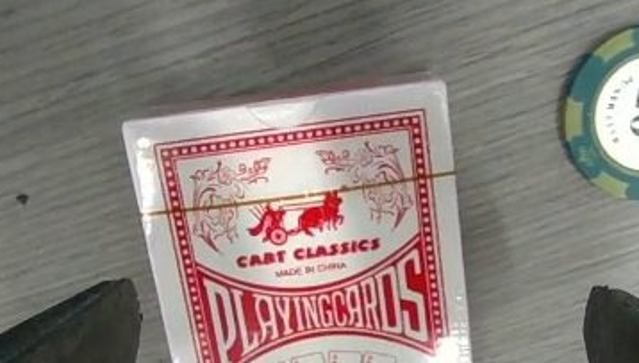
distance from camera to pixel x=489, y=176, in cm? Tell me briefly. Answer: Pixel x=489, y=176 has a depth from the camera of 17.6 centimetres.
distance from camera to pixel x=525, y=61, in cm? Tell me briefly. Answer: Pixel x=525, y=61 has a depth from the camera of 17.0 centimetres.
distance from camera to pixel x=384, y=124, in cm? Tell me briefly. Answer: Pixel x=384, y=124 has a depth from the camera of 15.6 centimetres.
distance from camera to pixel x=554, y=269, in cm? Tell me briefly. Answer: Pixel x=554, y=269 has a depth from the camera of 18.0 centimetres.
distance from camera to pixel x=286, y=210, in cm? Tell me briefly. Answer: Pixel x=286, y=210 has a depth from the camera of 16.0 centimetres.
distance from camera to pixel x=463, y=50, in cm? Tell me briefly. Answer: Pixel x=463, y=50 has a depth from the camera of 17.0 centimetres.
